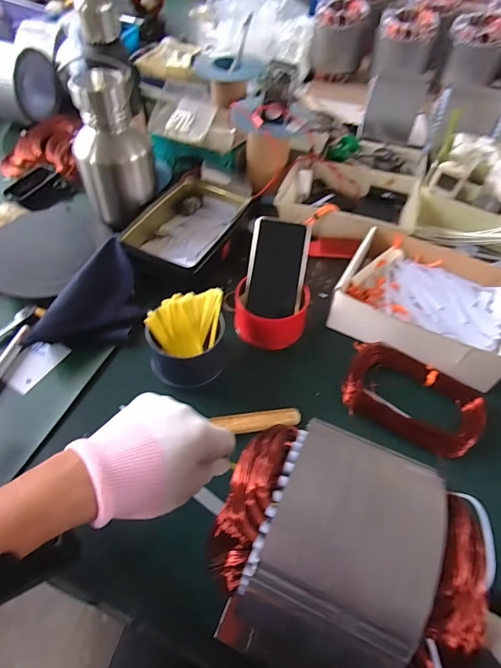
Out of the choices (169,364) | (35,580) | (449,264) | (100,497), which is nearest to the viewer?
(100,497)

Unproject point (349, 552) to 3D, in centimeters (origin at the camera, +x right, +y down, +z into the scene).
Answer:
(6.1, 13.4, 24.1)

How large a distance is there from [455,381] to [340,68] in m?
1.03

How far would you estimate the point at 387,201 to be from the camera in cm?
76.6

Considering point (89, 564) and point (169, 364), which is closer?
point (89, 564)

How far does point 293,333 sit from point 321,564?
0.36 metres

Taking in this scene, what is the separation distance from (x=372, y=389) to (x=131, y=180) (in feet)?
1.65

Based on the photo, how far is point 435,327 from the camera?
55.8 centimetres

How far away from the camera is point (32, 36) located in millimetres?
943

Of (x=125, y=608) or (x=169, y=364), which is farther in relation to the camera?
(x=169, y=364)

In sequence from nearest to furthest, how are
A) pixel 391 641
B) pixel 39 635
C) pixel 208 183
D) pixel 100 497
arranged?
pixel 391 641, pixel 100 497, pixel 208 183, pixel 39 635

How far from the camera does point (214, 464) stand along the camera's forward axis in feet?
1.09

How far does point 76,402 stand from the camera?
0.51 metres

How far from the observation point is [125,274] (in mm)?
593

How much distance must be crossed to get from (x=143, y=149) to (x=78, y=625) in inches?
42.93

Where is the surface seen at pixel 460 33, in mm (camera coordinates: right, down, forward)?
(539, -774, 1010)

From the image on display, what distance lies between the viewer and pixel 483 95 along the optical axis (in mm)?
758

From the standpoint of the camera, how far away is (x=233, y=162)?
806 mm

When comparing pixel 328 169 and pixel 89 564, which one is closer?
pixel 89 564

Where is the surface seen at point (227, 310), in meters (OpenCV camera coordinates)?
(-0.035, -0.036, 0.607)

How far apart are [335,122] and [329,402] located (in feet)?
2.24

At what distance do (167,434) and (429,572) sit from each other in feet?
0.63

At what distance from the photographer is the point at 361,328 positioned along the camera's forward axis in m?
0.56
